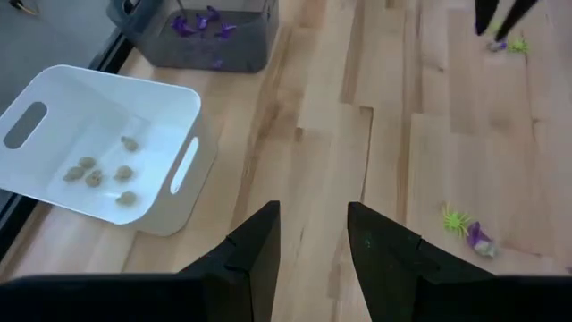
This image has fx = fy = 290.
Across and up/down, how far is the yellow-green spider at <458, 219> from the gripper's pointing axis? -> Right 15.6 cm and down 9.3 cm.
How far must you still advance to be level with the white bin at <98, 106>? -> 25.1 cm.
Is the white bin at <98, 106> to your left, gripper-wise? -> Yes.
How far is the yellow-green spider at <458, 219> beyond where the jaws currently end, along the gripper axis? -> 15.1 cm.
